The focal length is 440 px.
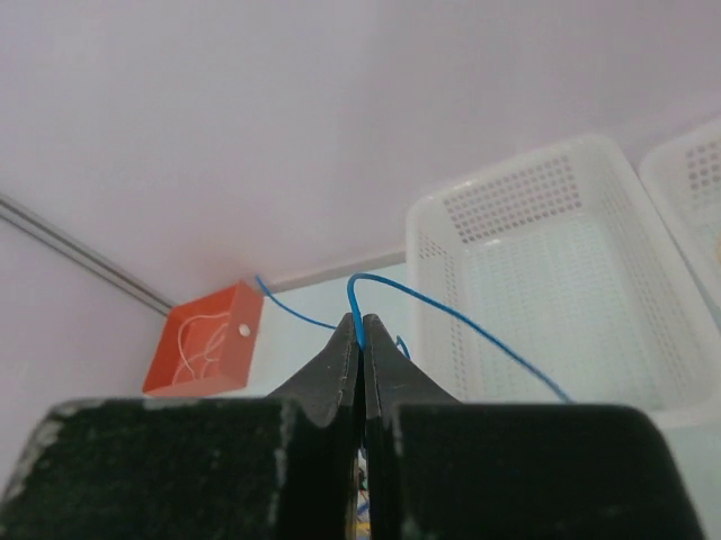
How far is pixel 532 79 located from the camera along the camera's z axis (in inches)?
18.60

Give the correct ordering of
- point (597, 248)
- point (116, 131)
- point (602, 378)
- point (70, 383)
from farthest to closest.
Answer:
point (70, 383)
point (116, 131)
point (597, 248)
point (602, 378)

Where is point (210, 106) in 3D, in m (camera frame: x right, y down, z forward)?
(-0.193, -0.207, 0.543)

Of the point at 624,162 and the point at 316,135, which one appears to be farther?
the point at 316,135

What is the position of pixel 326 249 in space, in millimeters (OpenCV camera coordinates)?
(-67, -41, 754)

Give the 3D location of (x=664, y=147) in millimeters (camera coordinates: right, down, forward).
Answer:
(315, -132, 460)

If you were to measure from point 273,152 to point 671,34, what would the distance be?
1.508 feet

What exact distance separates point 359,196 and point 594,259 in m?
0.32

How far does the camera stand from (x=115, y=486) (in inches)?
1.18

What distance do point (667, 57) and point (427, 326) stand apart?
370mm

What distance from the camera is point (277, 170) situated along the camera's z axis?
61.9 cm

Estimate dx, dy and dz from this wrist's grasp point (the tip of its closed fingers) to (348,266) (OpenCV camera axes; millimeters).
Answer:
(-28, -29, 621)

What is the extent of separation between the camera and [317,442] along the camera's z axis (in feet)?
0.14

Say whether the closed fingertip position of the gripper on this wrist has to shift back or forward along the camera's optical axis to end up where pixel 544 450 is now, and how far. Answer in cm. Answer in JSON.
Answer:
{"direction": "back", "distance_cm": 11.8}

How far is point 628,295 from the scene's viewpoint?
1.597ft

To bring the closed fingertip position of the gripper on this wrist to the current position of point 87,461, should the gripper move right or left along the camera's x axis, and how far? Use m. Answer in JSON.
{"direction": "left", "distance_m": 0.019}

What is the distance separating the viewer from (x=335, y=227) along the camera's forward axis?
0.70 meters

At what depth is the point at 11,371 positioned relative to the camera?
0.72 meters

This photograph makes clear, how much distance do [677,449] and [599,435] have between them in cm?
47.7

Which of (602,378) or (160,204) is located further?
(160,204)

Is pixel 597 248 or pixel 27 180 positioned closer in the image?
pixel 597 248

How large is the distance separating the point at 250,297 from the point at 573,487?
809mm

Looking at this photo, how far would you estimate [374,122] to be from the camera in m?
0.54

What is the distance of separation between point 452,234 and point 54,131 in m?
0.57

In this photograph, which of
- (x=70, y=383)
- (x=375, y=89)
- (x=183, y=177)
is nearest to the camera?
(x=375, y=89)

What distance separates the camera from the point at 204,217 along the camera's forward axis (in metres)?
0.72

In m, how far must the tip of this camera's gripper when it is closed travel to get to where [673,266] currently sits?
0.36
